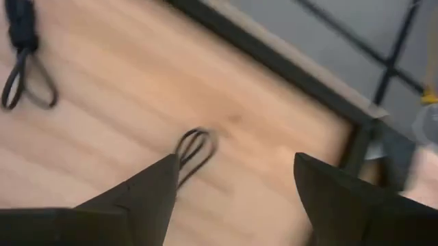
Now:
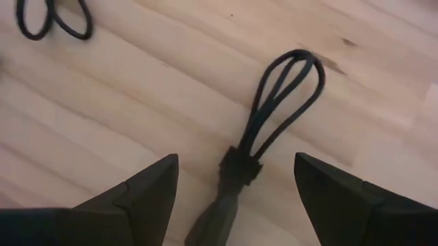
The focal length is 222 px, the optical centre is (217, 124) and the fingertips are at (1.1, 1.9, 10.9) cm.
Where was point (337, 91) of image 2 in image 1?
[225, 151]
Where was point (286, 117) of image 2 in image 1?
[193, 167]
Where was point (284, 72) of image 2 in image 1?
[191, 142]
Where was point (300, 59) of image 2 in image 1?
[200, 134]
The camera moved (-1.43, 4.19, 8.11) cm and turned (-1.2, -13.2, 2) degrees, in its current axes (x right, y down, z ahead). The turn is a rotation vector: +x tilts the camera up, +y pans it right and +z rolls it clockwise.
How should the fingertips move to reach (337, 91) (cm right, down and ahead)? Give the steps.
In image 1: (225, 151)
Lens distortion: small
Corrected for the turn = (225, 151) rotated by (1.2, 13.2, -2) degrees = (278, 146)
Disparity in x = 278 - 337 = -59 px
Pixels from centre = 278 - 217 = 61 px
Depth = (focal length * move right - pixels from centre * move ahead) / disparity = (222 * (-1.43) - 61 * 8.11) / (-59) = (-317.46 - 494.71) / (-59) = -812.17 / (-59) = 13.8 cm
Right of the camera = (x - centre x) * depth / focal length = (337 - 217) * 13.8 / 222 = 7.5 cm
Down from the camera = (y - centre y) * depth / focal length = (91 - 124) * 13.8 / 222 = -2.1 cm
Offset = (right, down, depth) - fingertips = (7.5, -2.1, 13.8) - (1.1, 1.9, 10.9) = (6.4, -4.0, 2.9) cm
Would the fingertips close on that exact spot? no
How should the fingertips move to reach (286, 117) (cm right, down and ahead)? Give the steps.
In image 1: (193, 167)
Lens distortion: small
Corrected for the turn = (193, 167) rotated by (1.2, 13.2, -2) degrees = (246, 162)
Disparity in y = 162 - 117 = 45 px
Pixels from centre = 162 - 124 = 38 px
Depth = (focal length * move down - pixels from centre * move ahead) / disparity = (222 * 4.19 - 38 * 8.11) / 45 = (930.18 - 308.18) / 45 = 622 / 45 = 13.8 cm
Right of the camera = (x - centre x) * depth / focal length = (286 - 217) * 13.8 / 222 = 4.3 cm
Down from the camera = (y - centre y) * depth / focal length = (117 - 124) * 13.8 / 222 = -0.4 cm
Offset = (right, down, depth) - fingertips = (4.3, -0.4, 13.8) - (1.1, 1.9, 10.9) = (3.2, -2.3, 2.9) cm
Would the fingertips close on that exact spot? no
